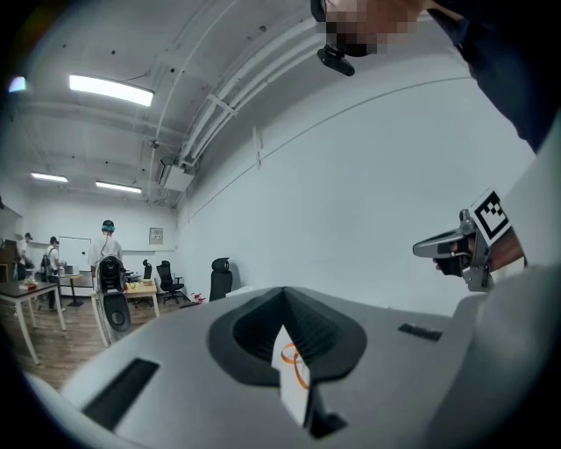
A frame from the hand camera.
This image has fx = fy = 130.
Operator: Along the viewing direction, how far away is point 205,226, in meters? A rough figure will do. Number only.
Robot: 2.1
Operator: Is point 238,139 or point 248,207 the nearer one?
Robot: point 248,207
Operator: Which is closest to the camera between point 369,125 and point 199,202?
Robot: point 369,125
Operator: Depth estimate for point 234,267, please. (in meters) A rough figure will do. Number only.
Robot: 1.5
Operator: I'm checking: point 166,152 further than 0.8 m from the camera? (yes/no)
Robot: Yes.
